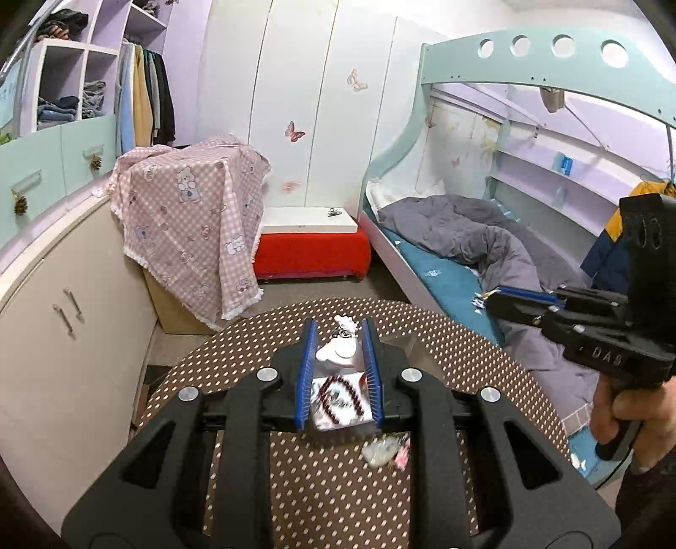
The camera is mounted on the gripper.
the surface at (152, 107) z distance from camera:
0.828 metres
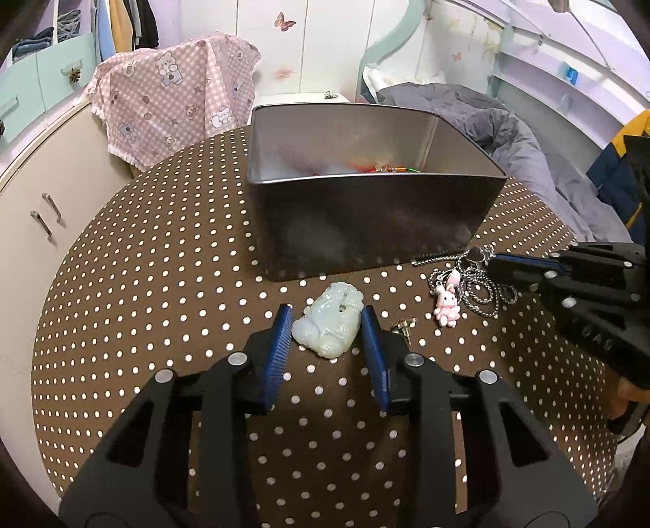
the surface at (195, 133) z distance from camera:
0.718 metres
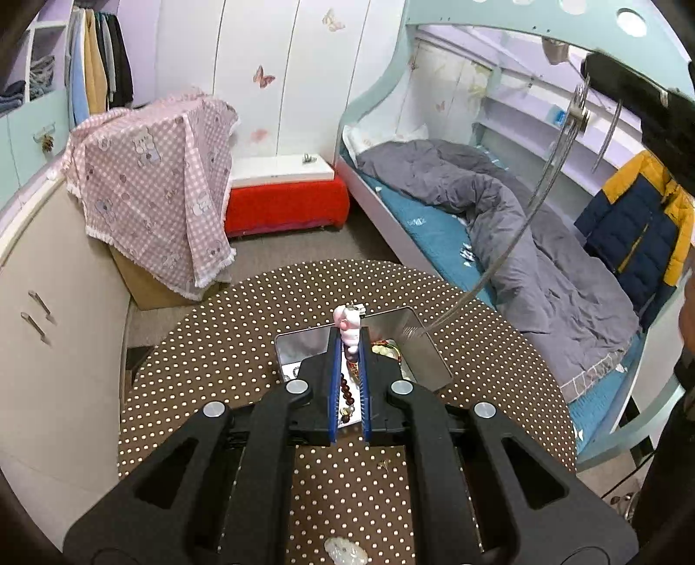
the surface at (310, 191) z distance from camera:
1.347 metres
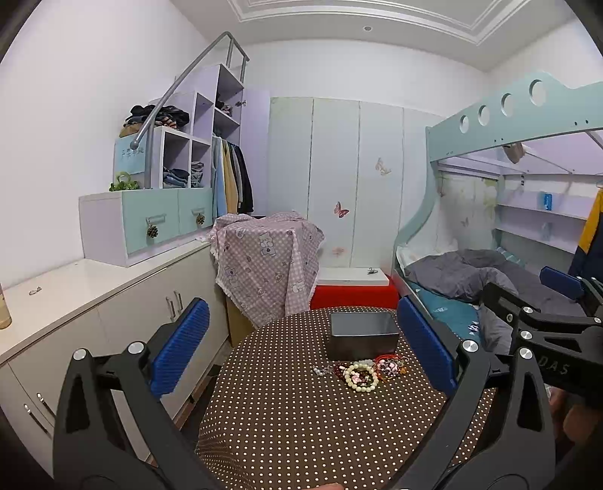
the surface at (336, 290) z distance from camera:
1.632 metres
